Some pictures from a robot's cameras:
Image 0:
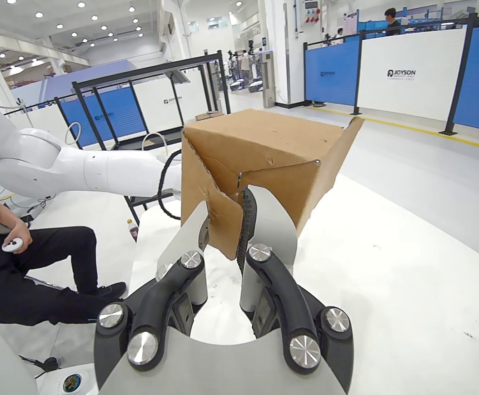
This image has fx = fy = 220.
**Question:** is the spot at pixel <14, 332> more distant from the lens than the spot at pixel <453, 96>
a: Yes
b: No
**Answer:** b: No

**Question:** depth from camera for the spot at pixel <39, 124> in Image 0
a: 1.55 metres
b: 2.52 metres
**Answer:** b: 2.52 metres

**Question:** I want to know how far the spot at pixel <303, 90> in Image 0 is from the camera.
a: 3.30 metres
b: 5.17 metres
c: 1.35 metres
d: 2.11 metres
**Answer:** a: 3.30 metres

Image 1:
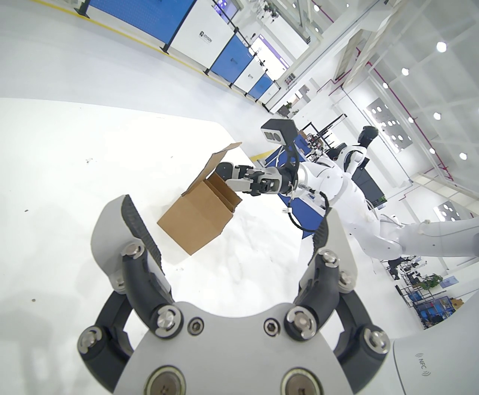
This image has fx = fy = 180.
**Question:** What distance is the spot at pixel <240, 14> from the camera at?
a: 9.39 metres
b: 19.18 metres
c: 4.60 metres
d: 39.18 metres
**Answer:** c: 4.60 metres

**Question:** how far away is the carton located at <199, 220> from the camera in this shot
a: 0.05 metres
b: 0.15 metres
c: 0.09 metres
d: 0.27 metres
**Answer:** d: 0.27 metres

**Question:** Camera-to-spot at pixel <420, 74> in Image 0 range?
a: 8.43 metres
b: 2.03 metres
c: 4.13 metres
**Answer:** b: 2.03 metres

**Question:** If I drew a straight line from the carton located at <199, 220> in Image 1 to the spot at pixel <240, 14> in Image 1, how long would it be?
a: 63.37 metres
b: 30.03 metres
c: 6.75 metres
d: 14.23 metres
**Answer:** c: 6.75 metres

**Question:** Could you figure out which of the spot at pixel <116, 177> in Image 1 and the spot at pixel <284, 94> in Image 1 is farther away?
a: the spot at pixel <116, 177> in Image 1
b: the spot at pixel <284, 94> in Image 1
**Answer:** b: the spot at pixel <284, 94> in Image 1

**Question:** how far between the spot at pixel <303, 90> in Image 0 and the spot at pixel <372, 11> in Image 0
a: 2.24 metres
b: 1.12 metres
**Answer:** a: 2.24 metres

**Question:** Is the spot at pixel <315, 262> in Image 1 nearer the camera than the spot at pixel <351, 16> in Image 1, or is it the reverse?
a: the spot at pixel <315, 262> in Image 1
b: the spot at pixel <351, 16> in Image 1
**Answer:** a: the spot at pixel <315, 262> in Image 1

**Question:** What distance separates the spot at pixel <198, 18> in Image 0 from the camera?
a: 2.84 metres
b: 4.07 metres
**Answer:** b: 4.07 metres

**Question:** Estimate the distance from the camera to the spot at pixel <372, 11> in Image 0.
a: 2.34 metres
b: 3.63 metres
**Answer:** b: 3.63 metres

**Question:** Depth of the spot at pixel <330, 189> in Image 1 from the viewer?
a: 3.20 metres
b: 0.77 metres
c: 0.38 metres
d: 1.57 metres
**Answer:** c: 0.38 metres

